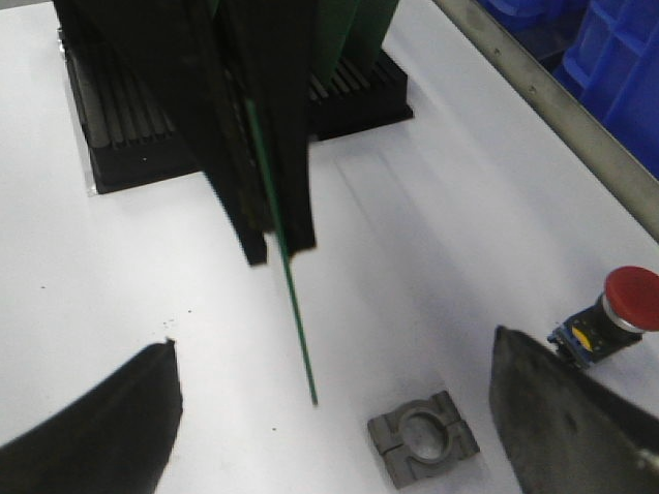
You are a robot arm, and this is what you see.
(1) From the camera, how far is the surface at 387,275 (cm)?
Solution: 36.1cm
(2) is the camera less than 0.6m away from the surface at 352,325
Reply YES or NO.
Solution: YES
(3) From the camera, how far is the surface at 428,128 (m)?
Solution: 0.447m
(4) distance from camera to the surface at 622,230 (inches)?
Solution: 15.9in
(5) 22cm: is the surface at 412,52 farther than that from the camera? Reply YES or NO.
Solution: YES
